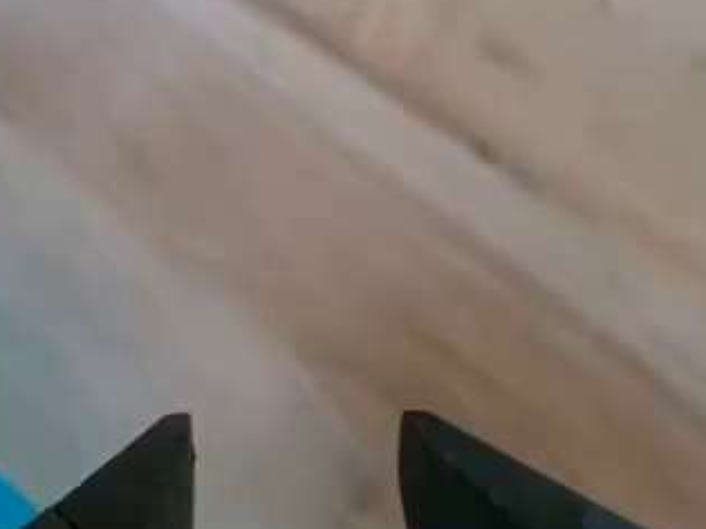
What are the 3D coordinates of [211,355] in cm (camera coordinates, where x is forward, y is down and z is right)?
(13.0, 1.6, -2.6)

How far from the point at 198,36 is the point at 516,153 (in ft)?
0.188

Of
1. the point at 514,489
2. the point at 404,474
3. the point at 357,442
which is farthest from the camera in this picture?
the point at 357,442

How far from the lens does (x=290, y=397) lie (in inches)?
4.99

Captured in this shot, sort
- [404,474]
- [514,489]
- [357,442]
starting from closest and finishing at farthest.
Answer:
1. [514,489]
2. [404,474]
3. [357,442]

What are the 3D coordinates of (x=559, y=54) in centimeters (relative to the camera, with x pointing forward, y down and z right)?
(11.4, -3.0, 2.9)

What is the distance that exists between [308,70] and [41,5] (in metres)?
0.056

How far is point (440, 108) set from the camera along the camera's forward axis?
0.118m

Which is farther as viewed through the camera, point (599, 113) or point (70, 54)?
point (70, 54)

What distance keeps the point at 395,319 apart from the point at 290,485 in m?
0.036

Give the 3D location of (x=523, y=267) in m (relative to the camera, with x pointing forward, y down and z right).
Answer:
(0.116, 0.001, 0.025)

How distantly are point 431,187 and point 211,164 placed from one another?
0.126 feet

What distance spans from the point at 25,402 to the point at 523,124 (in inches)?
4.24

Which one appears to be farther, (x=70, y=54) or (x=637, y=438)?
(x=70, y=54)

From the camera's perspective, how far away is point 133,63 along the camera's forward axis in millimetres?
131

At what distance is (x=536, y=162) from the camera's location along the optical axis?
11.5cm

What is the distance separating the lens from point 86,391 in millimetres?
138

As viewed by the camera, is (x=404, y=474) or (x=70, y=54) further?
(x=70, y=54)

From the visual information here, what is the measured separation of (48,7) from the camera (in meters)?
0.135

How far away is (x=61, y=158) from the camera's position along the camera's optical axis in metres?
0.136

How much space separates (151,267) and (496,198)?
6.2 centimetres

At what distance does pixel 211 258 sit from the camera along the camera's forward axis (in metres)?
0.129

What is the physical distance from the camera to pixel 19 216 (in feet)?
0.458
